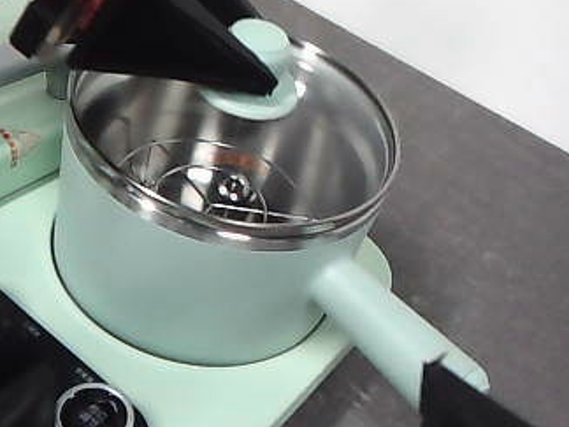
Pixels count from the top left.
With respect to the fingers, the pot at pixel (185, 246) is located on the left.
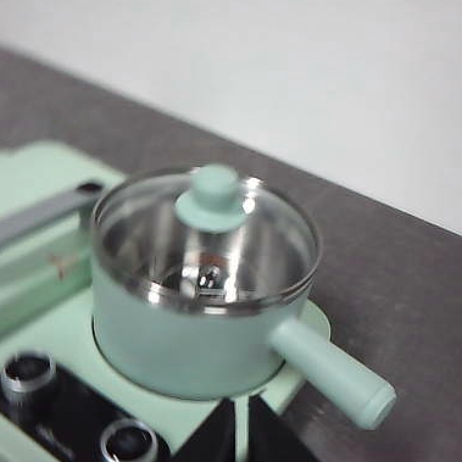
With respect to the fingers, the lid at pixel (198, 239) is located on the left.
